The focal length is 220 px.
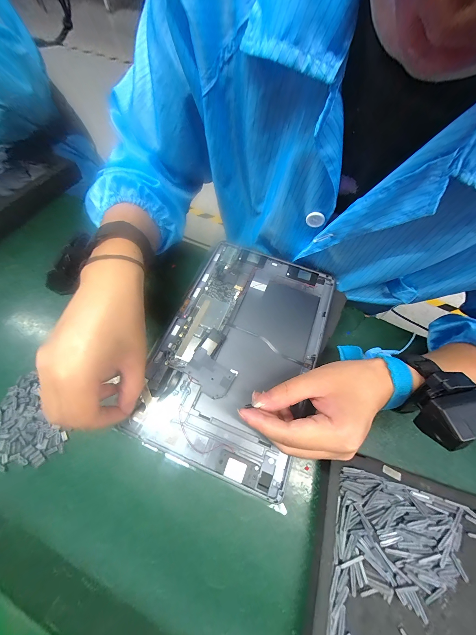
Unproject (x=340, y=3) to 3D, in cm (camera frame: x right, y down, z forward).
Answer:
(5.8, -17.7, 12.6)

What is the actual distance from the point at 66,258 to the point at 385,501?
0.374 metres

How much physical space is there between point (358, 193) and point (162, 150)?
8.47 inches

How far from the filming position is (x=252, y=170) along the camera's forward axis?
0.244 m

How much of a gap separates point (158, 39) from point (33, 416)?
0.373m

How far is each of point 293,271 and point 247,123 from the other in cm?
16.5

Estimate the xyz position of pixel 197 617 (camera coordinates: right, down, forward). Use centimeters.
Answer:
(-3.2, 23.6, 17.6)

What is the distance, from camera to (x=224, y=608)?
178mm

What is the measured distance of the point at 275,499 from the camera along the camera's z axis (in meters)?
0.191

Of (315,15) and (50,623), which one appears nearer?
(315,15)

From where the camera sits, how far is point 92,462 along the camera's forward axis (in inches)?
8.59

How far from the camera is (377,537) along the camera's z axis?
192 millimetres

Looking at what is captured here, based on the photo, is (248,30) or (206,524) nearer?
(248,30)

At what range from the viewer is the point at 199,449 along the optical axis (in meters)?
0.207

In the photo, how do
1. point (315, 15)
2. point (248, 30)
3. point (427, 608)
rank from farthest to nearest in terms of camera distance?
point (427, 608), point (248, 30), point (315, 15)

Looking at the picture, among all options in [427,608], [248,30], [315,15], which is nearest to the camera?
[315,15]

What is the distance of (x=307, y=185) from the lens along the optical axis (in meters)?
0.217

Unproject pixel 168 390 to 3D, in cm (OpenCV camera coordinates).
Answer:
(-7.1, 7.5, 22.9)

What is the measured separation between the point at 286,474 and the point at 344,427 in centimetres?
8.5

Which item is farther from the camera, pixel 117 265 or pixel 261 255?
pixel 261 255

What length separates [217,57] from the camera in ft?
0.596

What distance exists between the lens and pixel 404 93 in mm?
153

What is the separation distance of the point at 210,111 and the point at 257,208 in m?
0.104
